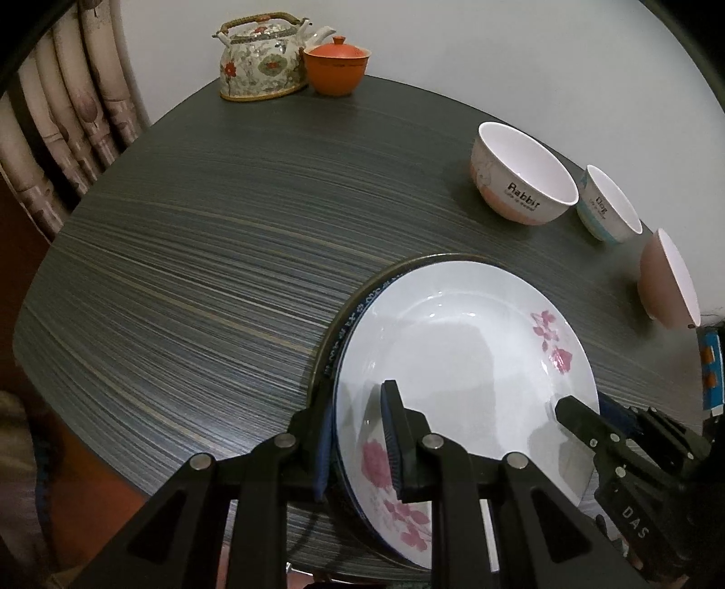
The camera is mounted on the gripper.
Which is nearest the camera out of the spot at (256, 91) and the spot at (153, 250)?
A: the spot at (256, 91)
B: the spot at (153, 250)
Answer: B
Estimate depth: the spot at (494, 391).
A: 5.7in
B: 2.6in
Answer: A
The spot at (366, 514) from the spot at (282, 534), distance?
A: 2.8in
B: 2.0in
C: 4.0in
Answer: B
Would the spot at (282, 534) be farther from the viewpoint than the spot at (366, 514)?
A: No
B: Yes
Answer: A
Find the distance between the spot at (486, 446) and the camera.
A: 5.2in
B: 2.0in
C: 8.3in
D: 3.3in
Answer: A
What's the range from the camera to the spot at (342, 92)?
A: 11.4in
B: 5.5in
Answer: A
